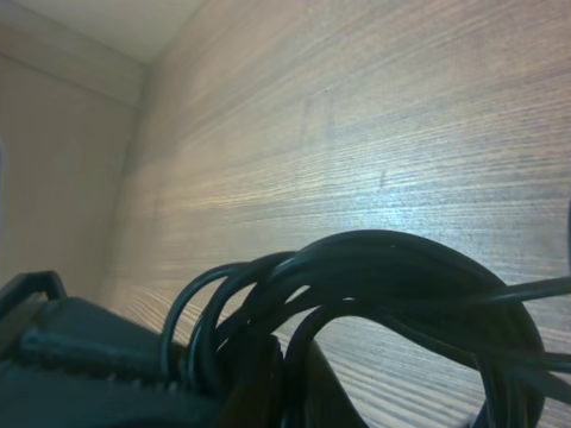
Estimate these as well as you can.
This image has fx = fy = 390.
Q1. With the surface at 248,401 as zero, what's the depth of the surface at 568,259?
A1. 12.1 cm.

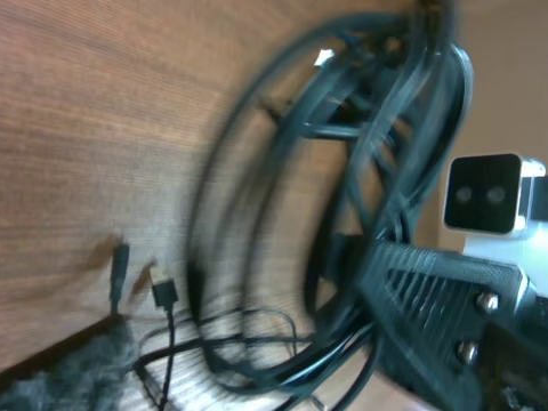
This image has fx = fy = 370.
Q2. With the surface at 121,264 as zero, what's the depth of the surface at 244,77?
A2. 7.7 cm.

